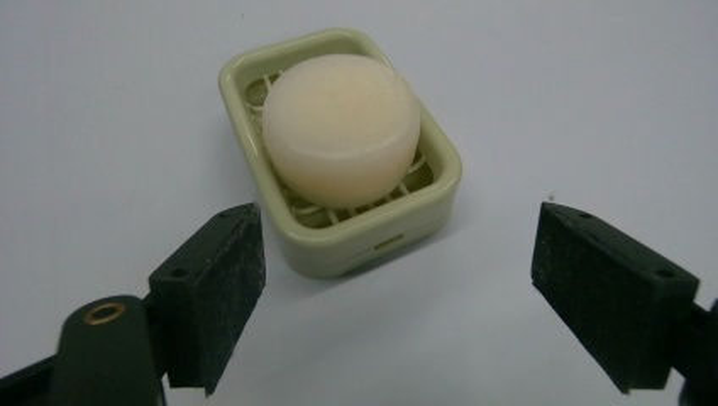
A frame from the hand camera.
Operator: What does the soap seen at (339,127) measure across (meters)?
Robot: Looks like 0.063 m.
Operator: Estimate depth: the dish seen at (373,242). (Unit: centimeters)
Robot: Around 15.3 cm.
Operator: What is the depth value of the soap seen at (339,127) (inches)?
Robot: Roughly 5.6 in from the viewpoint.
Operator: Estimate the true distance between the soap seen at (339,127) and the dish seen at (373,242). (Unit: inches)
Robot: The distance is about 1.9 in.
